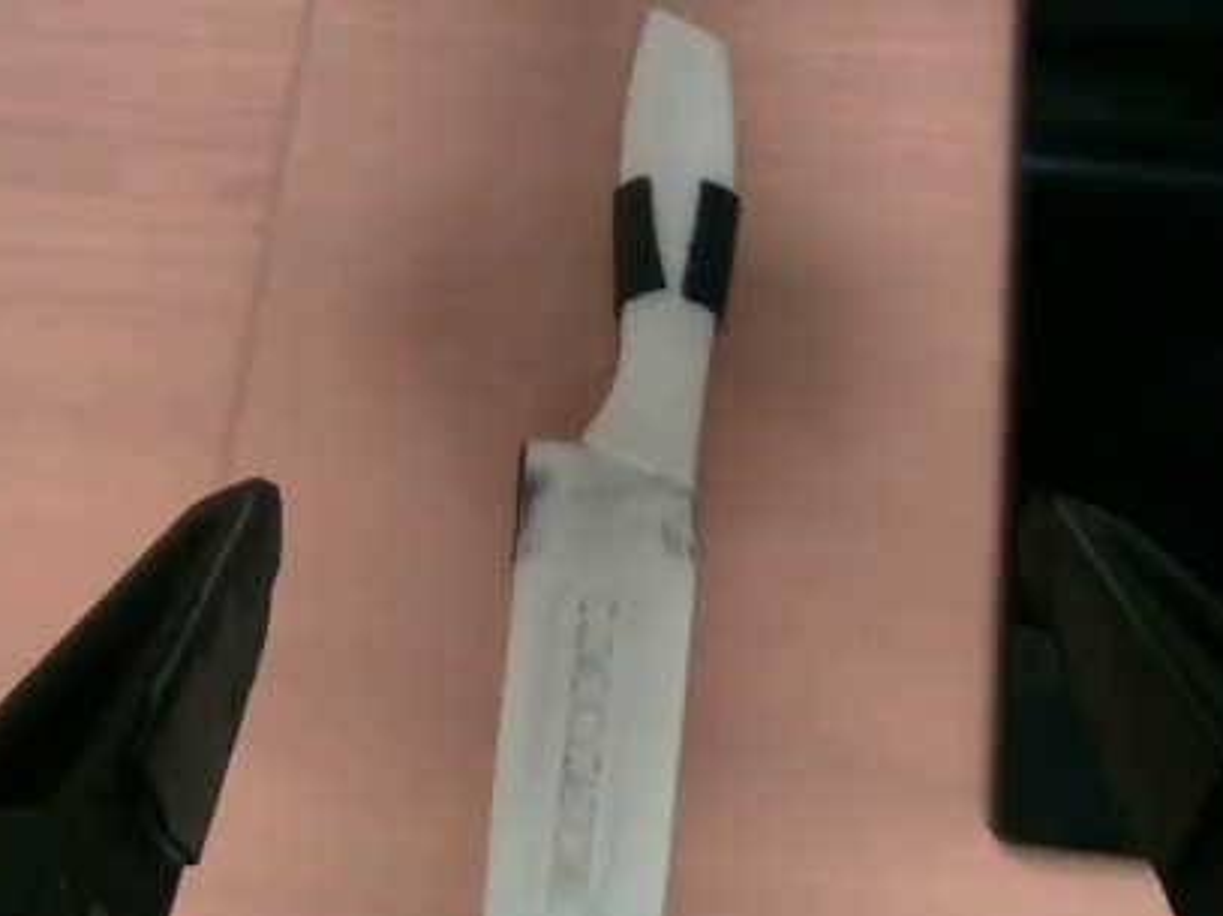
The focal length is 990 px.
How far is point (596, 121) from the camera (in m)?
0.26
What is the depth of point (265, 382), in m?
0.24
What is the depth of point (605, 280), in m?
0.24
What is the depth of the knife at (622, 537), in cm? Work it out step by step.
Actual span ≈ 3.9 cm
Opposite edges: (518, 526), (691, 545)
Span in the image = sqrt((691 - 518)^2 + (545 - 526)^2) = 174 px
Distance = focal length * actual span / span in the image = 990 * 3.9 / 174 = 22.2 cm
